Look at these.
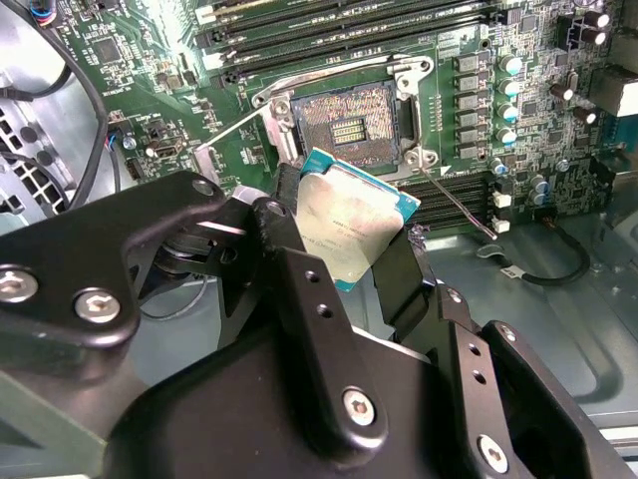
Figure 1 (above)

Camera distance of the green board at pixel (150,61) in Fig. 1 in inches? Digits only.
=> 8.5
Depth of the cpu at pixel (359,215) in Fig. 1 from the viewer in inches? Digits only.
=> 5.6
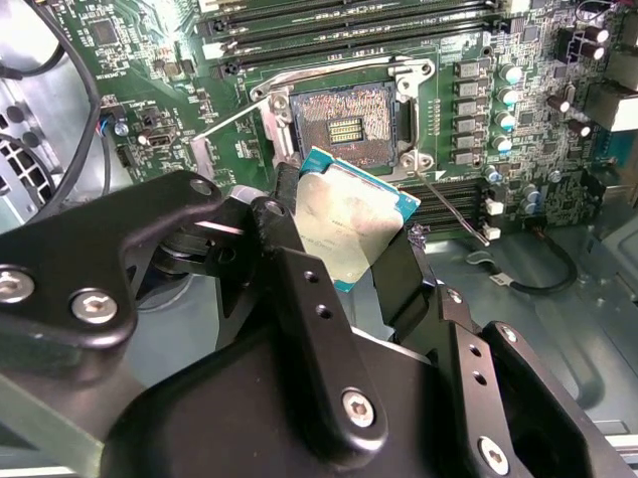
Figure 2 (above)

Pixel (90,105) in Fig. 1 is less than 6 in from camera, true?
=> No.
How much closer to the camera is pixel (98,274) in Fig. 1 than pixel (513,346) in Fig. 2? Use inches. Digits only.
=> 1.3
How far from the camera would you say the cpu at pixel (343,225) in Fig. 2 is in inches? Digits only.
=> 5.7
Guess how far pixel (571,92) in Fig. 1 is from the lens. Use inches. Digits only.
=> 8.4
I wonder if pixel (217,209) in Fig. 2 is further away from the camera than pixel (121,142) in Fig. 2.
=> No.
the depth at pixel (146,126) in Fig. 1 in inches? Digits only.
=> 9.4
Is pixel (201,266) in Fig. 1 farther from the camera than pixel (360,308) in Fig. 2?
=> No.
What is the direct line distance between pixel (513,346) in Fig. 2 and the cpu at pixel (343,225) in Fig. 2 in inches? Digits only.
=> 2.7
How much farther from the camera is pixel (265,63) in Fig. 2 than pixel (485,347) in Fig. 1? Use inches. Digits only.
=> 4.7
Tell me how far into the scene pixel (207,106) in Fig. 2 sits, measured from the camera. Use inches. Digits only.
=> 9.1
